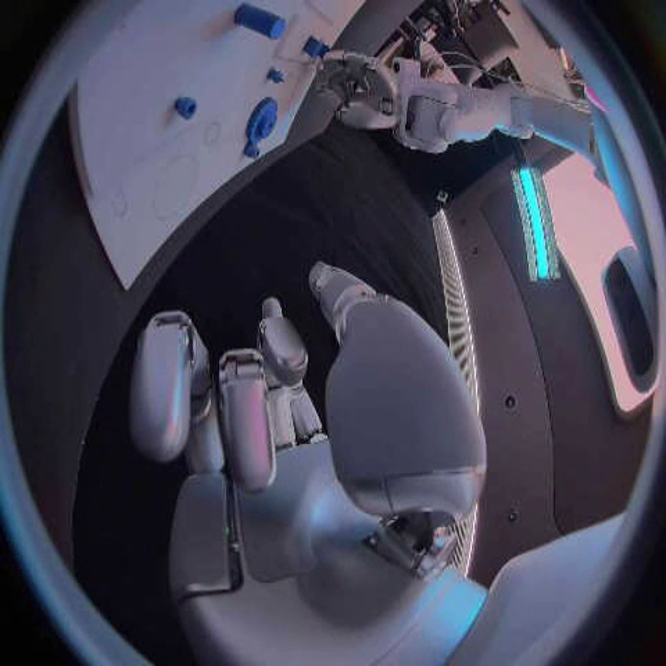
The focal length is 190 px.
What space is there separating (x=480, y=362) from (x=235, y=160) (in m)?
2.103

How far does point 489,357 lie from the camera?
140.2 centimetres

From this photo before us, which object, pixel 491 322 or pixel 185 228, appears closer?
pixel 185 228

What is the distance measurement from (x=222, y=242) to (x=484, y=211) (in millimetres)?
3220

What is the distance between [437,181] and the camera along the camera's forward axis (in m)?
2.429

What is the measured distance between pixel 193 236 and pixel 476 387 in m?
2.076

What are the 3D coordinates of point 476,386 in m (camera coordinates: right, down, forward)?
(1.411, 0.410, 1.411)

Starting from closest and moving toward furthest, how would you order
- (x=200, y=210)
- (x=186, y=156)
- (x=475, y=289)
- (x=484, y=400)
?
(x=186, y=156) → (x=200, y=210) → (x=484, y=400) → (x=475, y=289)

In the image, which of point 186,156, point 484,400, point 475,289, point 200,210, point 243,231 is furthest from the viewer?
point 475,289

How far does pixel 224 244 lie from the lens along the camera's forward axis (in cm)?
28.9

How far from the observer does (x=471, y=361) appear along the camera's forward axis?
1.531 m

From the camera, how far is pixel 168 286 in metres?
0.214

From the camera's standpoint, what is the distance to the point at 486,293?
1628 mm

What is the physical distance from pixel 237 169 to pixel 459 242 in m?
2.930

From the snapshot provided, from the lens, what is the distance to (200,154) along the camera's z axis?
0.143 metres

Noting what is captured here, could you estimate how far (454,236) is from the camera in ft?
7.483

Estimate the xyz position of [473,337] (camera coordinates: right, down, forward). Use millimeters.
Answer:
(1530, 43, 1604)

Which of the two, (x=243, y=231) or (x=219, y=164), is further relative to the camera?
(x=243, y=231)

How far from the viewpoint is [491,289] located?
5.191 ft

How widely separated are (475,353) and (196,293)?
2.147m

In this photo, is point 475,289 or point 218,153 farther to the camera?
point 475,289

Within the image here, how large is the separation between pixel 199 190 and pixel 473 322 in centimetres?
229.3

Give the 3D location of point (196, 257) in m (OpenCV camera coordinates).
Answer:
(-0.215, -0.098, 0.249)
